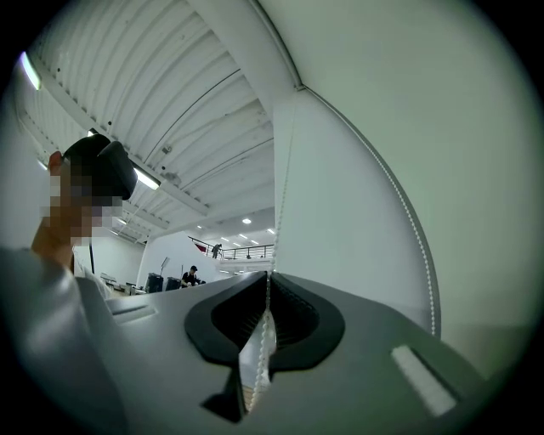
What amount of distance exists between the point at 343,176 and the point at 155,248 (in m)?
4.565

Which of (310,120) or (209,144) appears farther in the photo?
(209,144)

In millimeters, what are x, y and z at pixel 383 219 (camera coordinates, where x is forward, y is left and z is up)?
(145, -156, -10)

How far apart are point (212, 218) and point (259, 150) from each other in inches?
55.54

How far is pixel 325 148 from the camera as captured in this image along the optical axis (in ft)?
0.827

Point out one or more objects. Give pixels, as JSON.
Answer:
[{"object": "chain", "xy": [415, 230]}, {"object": "beads", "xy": [269, 294]}]

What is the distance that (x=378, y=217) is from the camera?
0.151 meters

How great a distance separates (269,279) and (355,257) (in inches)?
4.91

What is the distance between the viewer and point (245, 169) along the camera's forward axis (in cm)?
146.9

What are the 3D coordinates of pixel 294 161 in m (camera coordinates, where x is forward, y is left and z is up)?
(0.282, -0.052, 0.119)

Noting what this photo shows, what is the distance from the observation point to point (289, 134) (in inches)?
13.49

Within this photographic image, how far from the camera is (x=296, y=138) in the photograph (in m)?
0.319

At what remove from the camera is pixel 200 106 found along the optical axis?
2.713ft

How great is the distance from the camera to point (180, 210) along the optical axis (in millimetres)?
2223

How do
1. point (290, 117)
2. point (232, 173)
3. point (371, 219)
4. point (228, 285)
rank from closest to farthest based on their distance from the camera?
point (228, 285), point (371, 219), point (290, 117), point (232, 173)

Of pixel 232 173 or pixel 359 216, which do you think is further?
pixel 232 173

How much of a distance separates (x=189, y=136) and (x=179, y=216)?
197.8 cm

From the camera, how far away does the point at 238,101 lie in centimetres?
82.9
